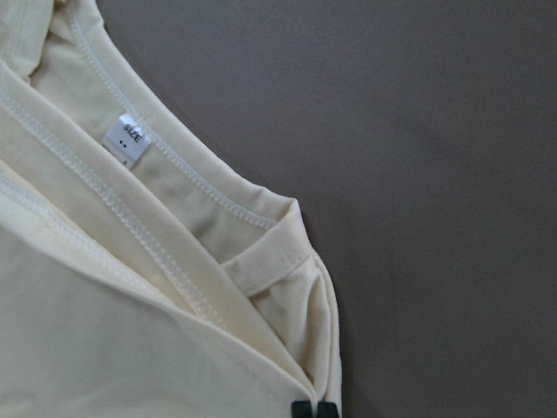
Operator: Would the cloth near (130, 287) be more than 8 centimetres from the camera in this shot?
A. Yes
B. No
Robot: A
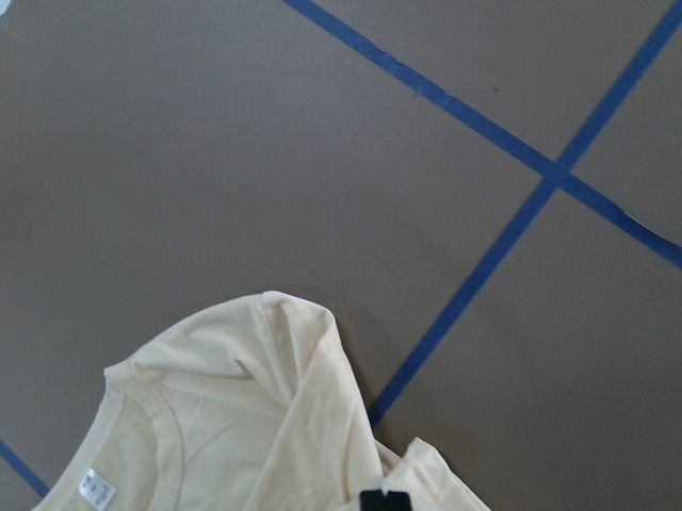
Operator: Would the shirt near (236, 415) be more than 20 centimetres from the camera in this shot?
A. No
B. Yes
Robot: B
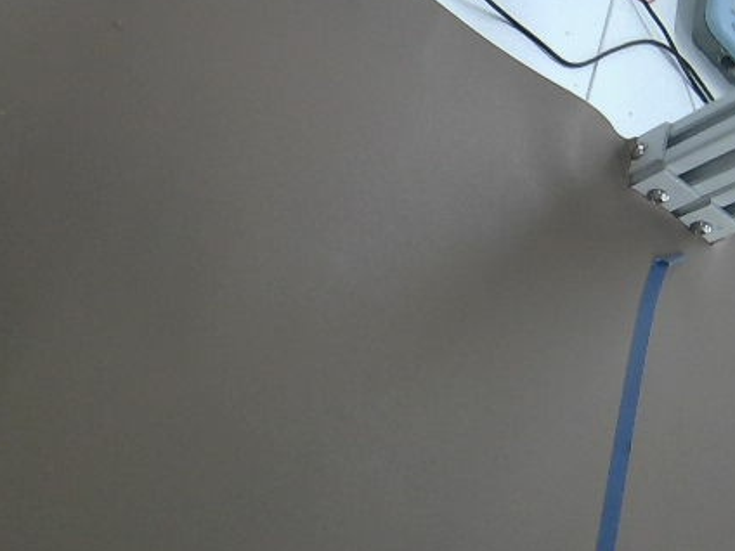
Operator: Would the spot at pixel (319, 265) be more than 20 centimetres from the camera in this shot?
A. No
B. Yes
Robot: B
